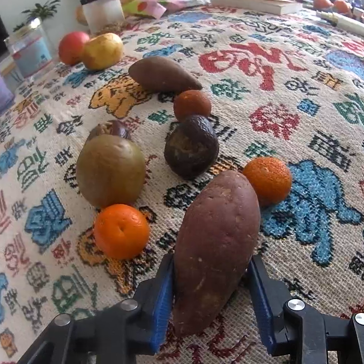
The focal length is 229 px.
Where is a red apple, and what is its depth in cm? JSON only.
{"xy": [72, 46], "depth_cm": 27.4}
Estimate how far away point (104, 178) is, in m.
0.125
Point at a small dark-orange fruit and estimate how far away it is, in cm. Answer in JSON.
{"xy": [192, 104], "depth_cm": 17.2}
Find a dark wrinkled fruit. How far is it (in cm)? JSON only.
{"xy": [190, 152], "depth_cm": 14.5}
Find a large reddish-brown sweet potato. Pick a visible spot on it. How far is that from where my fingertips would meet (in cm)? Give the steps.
Where the fingertips would meet: pixel (210, 262), depth ≈ 13.1 cm
Large reddish-brown sweet potato: pixel (215, 243), depth ≈ 9.9 cm
Forward = object depth − fingertip depth = 9.9 − 13.1 = -3.2 cm
Right of the fingertips ≈ 0.2 cm
Down from the fingertips ≈ -1.7 cm
Straight-line distance = √(forward² + right² + down²) = √((-3.2)² + 0.2² + (-1.7)²) = 3.6 cm
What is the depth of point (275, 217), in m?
0.144
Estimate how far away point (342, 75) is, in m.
0.228
